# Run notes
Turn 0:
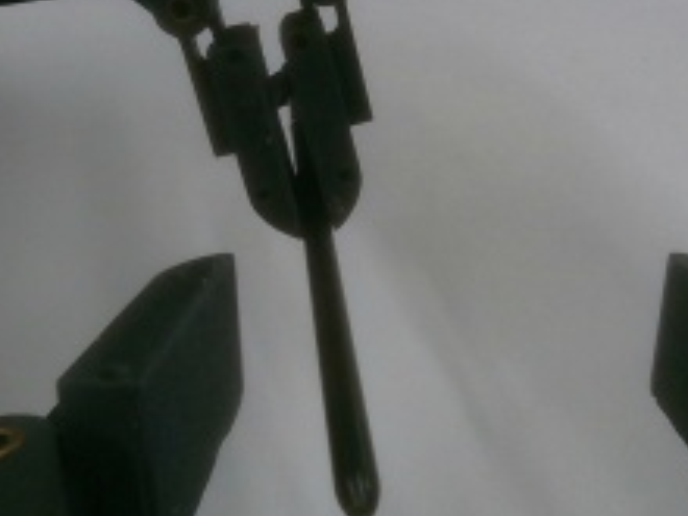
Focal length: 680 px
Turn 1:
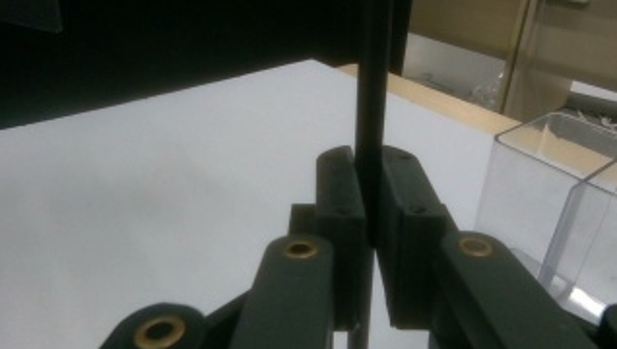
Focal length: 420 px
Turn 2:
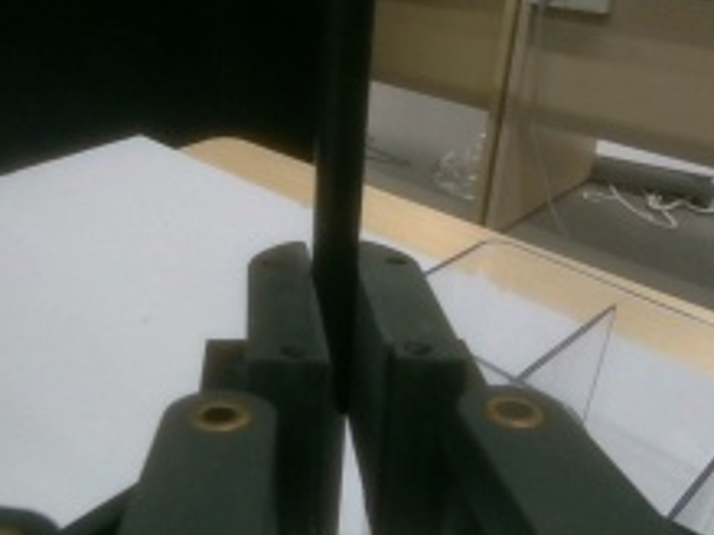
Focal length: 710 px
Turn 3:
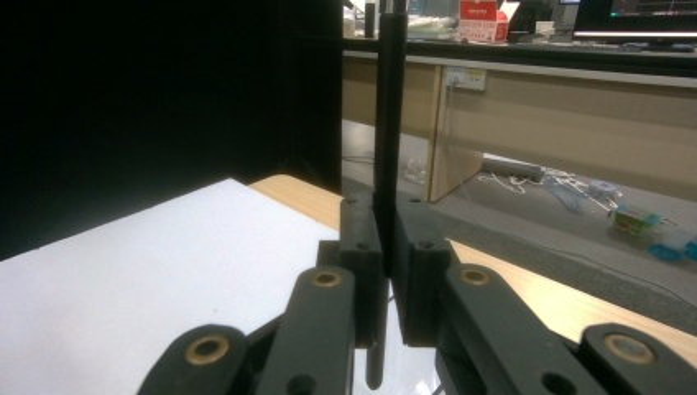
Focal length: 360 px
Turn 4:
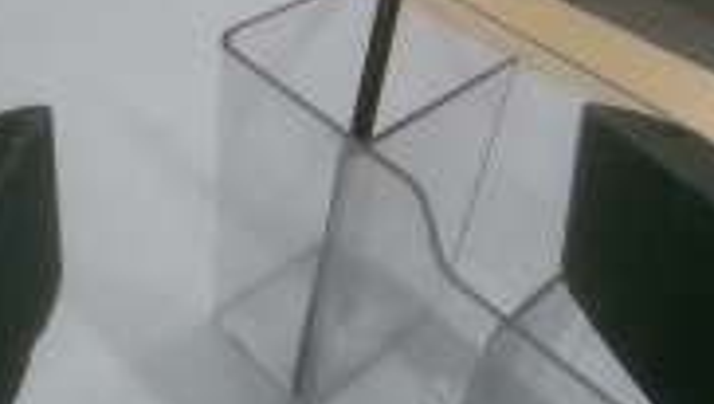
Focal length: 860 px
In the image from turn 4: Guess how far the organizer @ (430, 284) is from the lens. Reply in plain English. The organizer @ (430, 284) is at a depth of 17.3 cm.
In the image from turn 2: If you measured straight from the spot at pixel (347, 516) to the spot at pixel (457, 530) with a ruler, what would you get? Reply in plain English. The spot at pixel (347, 516) and the spot at pixel (457, 530) sit about 20.0 cm from each other.
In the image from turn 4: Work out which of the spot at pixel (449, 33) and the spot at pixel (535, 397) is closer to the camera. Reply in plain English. Of the spot at pixel (449, 33) and the spot at pixel (535, 397), the lower depth value goes to the spot at pixel (535, 397).
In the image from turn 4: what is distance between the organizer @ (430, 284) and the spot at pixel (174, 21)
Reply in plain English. A string stretched from the organizer @ (430, 284) to the spot at pixel (174, 21) would measure 23.7 cm.
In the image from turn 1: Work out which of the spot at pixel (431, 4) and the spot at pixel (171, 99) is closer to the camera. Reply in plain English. Between the spot at pixel (431, 4) and the spot at pixel (171, 99), the lens is nearest to the spot at pixel (171, 99).
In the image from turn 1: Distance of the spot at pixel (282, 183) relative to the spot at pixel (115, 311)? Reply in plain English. The actual distance between the spot at pixel (115, 311) and the spot at pixel (282, 183) is close to 15.4 cm.
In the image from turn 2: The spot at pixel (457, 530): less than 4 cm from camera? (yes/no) no
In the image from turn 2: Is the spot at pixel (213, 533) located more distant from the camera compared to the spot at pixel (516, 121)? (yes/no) no
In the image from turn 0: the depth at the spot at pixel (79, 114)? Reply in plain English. The estimated depth of the spot at pixel (79, 114) from the camera is 34.3 cm.
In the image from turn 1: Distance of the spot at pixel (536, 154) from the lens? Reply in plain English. Relative to the camera, the spot at pixel (536, 154) sits at a depth of 23.3 cm.
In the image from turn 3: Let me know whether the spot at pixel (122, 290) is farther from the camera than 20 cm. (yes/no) yes
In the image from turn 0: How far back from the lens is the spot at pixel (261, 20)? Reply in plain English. The distance between the camera and the spot at pixel (261, 20) comes out to 41.2 cm.
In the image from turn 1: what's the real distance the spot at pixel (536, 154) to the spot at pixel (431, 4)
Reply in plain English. As the crow flies, the spot at pixel (536, 154) to the spot at pixel (431, 4) is 168.5 cm.
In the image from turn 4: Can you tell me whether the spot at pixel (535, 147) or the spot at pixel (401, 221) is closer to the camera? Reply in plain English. When the spot at pixel (535, 147) and the spot at pixel (401, 221) are compared by distance to the camera, the closer is the spot at pixel (401, 221).
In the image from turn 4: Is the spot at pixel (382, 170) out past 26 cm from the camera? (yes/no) no
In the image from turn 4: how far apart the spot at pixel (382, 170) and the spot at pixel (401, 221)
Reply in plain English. The spot at pixel (401, 221) lies at a distance from the spot at pixel (382, 170) of about 1.1 cm.
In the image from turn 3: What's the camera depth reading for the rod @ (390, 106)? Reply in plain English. As far as I can tell, the rod @ (390, 106) is 8.7 cm from the camera.
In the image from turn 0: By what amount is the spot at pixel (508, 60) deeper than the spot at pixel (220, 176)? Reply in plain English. Measured from the camera, the spot at pixel (508, 60) sits behind the spot at pixel (220, 176) by 6.4 cm.
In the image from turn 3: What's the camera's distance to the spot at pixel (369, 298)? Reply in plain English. Along the camera's viewing axis, the spot at pixel (369, 298) is 8.1 cm out.
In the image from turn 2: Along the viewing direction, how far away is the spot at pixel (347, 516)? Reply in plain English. Measured from the camera, the spot at pixel (347, 516) is 26.5 cm away.
